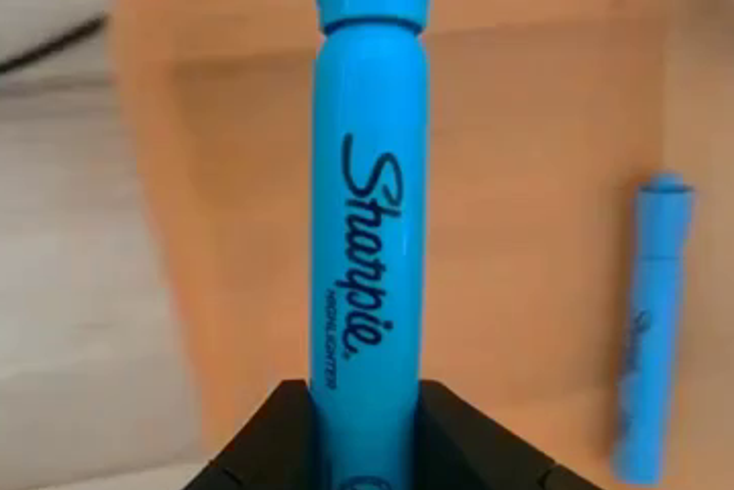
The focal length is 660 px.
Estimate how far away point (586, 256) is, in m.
0.248
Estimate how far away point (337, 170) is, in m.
0.087
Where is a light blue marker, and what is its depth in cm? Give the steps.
Location: (359, 235)
Edges: (310, 294), (422, 296)
Span in pixels = sqrt((422 - 310)^2 + (296 - 294)^2) = 112 px
True span ≈ 1.5 cm
Depth = focal length * true span / span in pixels = 660 * 1.5 / 112 = 8.8 cm
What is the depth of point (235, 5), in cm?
19.9
